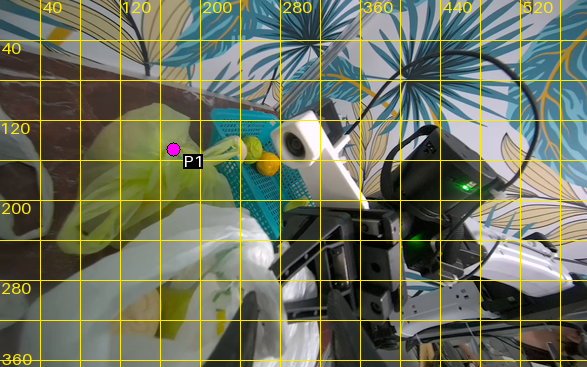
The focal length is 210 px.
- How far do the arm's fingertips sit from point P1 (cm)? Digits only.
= 25.7
